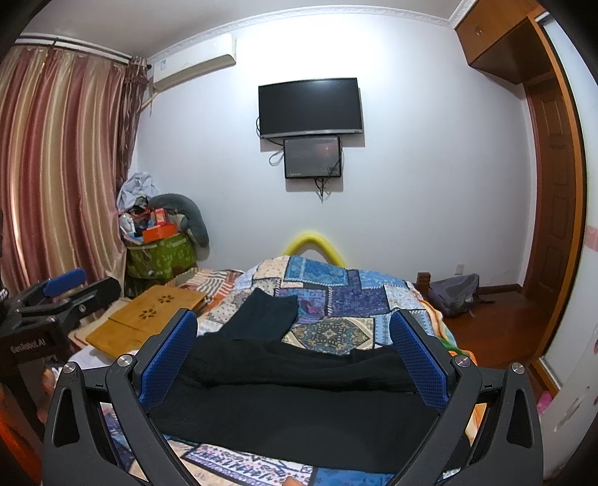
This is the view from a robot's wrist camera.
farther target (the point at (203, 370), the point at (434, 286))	the point at (434, 286)
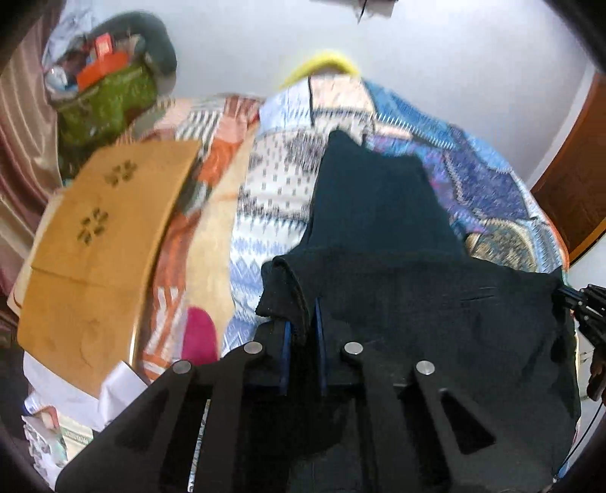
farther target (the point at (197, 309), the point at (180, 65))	the point at (180, 65)
